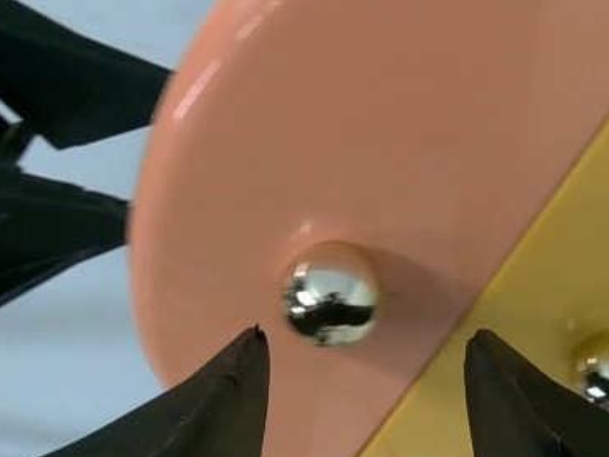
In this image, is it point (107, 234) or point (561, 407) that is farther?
point (107, 234)

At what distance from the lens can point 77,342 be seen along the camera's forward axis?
25.59 inches

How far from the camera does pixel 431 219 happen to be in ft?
0.43

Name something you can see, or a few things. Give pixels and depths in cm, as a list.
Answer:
- chrome knob [331,294]: 13.7 cm

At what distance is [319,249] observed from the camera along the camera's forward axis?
0.14 meters

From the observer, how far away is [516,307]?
145 millimetres

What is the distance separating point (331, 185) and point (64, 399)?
2.138 feet

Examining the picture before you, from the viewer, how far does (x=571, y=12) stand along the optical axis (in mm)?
102

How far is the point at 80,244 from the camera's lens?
20.4cm

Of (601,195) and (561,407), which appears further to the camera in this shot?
(601,195)

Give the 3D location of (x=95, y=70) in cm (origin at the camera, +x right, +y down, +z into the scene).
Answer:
(-7.0, -5.3, 23.2)

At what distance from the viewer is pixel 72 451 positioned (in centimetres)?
8.4

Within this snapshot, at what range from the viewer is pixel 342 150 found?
124 millimetres

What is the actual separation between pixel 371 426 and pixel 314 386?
0.084 ft

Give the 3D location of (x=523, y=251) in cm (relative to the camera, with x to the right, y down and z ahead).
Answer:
(4.6, 0.5, 13.5)

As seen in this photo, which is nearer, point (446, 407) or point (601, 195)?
point (601, 195)

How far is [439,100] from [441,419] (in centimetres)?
10.1
